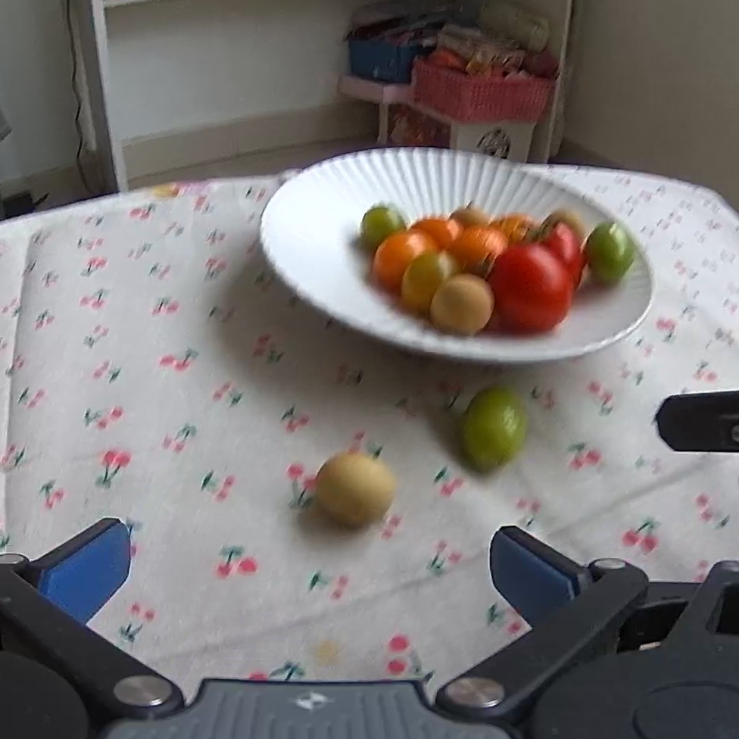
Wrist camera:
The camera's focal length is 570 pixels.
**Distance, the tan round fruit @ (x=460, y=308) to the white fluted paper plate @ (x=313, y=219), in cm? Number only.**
11.4

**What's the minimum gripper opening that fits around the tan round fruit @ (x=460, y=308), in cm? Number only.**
2.6

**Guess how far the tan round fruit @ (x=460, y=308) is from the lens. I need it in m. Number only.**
0.228

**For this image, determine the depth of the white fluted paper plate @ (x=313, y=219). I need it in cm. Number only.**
30.2

